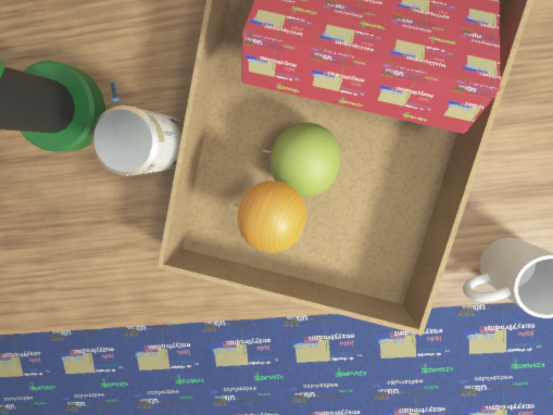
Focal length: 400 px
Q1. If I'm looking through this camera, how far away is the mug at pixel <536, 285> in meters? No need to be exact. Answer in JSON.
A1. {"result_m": 0.47}

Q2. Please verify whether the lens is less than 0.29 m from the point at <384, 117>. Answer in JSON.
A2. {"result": false}

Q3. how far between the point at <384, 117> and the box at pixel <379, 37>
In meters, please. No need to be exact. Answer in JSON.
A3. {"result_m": 0.14}

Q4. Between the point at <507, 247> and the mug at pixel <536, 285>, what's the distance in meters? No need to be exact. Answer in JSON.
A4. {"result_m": 0.06}

